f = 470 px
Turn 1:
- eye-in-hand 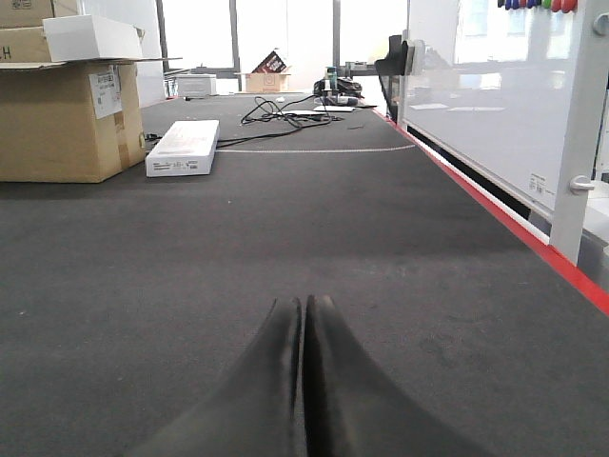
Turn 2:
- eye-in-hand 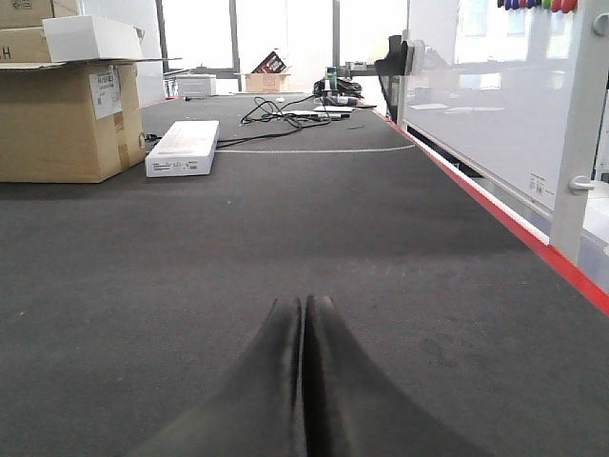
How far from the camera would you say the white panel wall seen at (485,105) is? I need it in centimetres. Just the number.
95.5

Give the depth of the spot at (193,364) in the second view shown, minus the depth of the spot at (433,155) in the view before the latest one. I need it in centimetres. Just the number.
-81.5

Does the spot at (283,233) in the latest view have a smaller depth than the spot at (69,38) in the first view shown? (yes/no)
yes

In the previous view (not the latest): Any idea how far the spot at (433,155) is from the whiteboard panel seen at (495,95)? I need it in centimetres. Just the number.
33.8

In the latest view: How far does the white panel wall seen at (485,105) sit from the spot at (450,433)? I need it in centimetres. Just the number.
98.6

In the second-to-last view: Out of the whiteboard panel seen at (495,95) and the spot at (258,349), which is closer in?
spot at (258,349)

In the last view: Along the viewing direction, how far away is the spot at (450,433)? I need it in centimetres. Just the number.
6.5

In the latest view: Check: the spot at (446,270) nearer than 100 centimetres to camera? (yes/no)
yes

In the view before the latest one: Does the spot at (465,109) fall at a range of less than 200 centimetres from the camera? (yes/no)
yes

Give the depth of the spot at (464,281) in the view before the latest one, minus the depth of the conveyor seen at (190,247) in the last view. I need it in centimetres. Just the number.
-11.4

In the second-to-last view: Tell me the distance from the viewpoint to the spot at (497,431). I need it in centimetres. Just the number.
33.7

